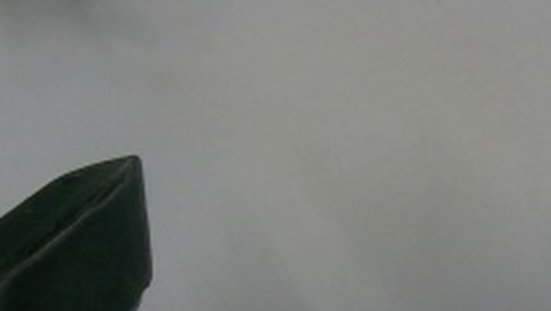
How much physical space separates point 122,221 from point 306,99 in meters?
0.145

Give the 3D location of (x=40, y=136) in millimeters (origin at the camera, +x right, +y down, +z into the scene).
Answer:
(-85, -7, 223)

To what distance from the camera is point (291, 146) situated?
0.204 m

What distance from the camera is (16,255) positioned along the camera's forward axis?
66 millimetres

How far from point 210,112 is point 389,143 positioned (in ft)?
0.228

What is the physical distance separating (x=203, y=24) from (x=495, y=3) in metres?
0.134

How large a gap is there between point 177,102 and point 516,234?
0.442ft

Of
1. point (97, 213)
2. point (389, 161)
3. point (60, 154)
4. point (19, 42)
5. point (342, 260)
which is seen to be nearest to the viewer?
point (97, 213)

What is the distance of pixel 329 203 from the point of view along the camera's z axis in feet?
0.609

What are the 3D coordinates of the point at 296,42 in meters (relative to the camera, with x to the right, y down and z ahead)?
(0.010, -0.049, 0.244)

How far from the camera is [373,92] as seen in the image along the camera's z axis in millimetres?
218

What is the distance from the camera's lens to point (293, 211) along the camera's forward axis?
18.5 centimetres

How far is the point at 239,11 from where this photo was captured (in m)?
0.263

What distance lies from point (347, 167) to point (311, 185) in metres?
0.014

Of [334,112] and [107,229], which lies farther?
[334,112]

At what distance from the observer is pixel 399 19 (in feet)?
0.812

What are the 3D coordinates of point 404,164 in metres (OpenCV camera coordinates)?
(0.045, 0.003, 0.192)

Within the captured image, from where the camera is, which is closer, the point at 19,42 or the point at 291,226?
the point at 291,226

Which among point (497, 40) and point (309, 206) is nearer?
point (309, 206)

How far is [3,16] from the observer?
0.917 feet

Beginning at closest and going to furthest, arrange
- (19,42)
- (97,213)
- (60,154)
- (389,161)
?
(97,213) < (389,161) < (60,154) < (19,42)

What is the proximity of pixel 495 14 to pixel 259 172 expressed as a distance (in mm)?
134

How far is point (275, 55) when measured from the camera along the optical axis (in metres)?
0.239
